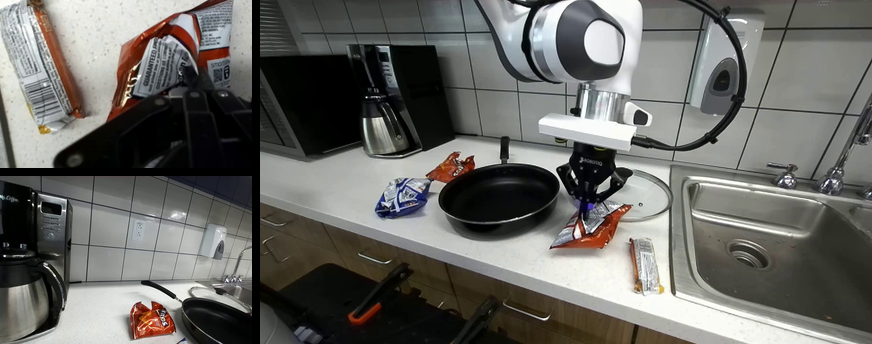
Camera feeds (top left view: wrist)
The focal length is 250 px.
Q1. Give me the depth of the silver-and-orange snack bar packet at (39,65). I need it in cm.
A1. 21.0

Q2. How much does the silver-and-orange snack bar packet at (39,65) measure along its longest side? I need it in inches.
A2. 4.6

